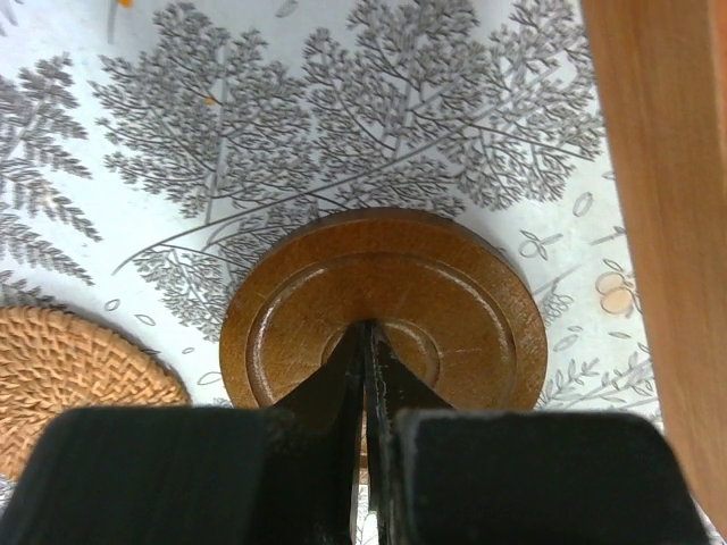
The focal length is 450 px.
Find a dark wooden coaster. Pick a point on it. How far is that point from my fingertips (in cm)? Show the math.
Where the fingertips would meet: at (365, 333), depth ≈ 14.9 cm
Dark wooden coaster: at (458, 315), depth ≈ 14.1 cm
Ahead = object depth - fingertip depth = 14.1 - 14.9 = -0.8 cm
Right of the fingertips ≈ 2.9 cm
Down from the fingertips ≈ -0.7 cm
Total distance = sqrt(ahead^2 + right^2 + down^2) = sqrt((-0.8)^2 + 2.9^2 + (-0.7)^2) = 3.1 cm
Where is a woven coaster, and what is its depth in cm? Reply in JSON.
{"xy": [61, 362], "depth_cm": 15.9}
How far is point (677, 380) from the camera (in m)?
0.139
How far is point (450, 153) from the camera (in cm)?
12.8
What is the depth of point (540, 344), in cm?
14.3
